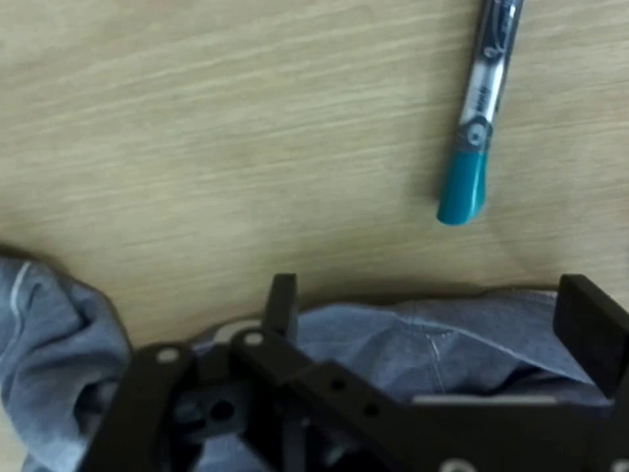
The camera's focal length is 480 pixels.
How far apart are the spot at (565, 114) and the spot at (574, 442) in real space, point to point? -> about 18.2 centimetres
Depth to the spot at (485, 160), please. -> about 22.5 centimetres
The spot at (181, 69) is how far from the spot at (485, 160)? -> about 14.5 centimetres
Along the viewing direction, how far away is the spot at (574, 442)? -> about 8.3 centimetres
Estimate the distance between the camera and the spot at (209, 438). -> about 11.5 centimetres
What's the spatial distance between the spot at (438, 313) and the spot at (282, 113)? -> about 12.8 centimetres
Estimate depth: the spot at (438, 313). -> about 24.7 centimetres
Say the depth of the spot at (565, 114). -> about 22.2 centimetres
